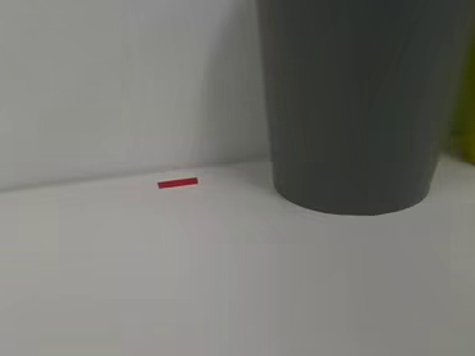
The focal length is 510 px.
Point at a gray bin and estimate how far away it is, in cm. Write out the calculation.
Location: (363, 68)
Endpoints: (265, 85), (463, 66)
Size in pixels = √((463 − 265)² + (85 − 66)²) = 199 px
True size ≈ 16.7 cm
Distance from the camera = focal length × true size ÷ size in pixels = 510 × 16.7 ÷ 199 = 42.8 cm
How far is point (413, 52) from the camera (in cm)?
39.1
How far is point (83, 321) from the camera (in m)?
0.373
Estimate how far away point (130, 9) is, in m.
0.523
